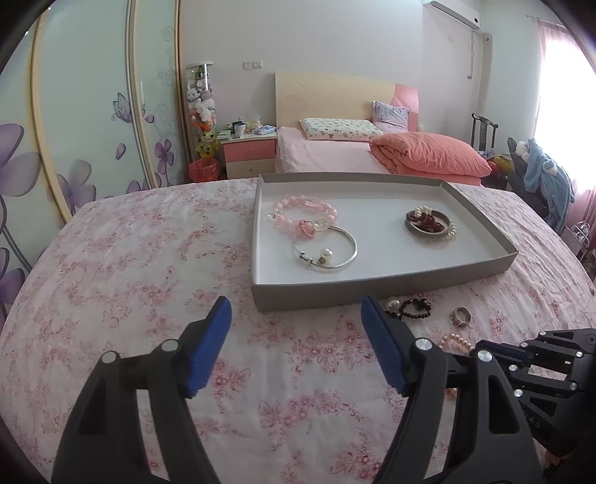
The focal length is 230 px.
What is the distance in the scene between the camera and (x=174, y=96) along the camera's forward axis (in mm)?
1461

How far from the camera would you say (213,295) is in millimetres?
194

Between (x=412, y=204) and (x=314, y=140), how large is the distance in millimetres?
1474

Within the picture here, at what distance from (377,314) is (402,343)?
0.022 metres

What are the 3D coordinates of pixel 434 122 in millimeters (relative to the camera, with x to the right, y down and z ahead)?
(1595, -1403, 2037)

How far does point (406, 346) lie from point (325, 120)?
2.040m

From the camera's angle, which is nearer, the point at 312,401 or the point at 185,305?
the point at 312,401

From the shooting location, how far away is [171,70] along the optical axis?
1.288m

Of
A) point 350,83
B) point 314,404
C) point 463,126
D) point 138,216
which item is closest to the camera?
point 314,404

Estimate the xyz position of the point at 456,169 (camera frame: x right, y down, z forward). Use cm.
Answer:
(89.3, -41.5, 101.2)

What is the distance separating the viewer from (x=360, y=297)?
0.182 metres

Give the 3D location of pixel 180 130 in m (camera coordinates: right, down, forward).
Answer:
(-1.060, -1.028, 1.708)

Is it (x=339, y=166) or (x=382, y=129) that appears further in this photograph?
(x=382, y=129)

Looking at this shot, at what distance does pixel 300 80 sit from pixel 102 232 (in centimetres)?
201.1

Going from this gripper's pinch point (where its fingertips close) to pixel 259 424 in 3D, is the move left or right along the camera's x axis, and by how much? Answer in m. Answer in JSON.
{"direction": "left", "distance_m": 0.024}

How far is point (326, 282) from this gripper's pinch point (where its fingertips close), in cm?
4.0

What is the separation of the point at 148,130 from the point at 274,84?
1.177 meters

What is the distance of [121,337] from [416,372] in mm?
219

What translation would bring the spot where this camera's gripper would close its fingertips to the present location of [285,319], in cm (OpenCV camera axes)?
(-1.0, 2.7, 4.8)

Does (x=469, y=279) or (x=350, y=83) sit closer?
(x=469, y=279)

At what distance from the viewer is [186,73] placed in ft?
4.563

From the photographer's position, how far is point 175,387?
0.171 ft

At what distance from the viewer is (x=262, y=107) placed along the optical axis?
5.970ft

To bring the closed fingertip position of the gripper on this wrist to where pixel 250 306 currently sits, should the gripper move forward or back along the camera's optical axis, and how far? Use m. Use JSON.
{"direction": "forward", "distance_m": 0.057}

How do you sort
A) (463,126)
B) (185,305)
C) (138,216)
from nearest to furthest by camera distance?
(185,305) → (138,216) → (463,126)

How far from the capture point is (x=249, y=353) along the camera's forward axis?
0.153 metres

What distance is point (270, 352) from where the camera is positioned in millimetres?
155
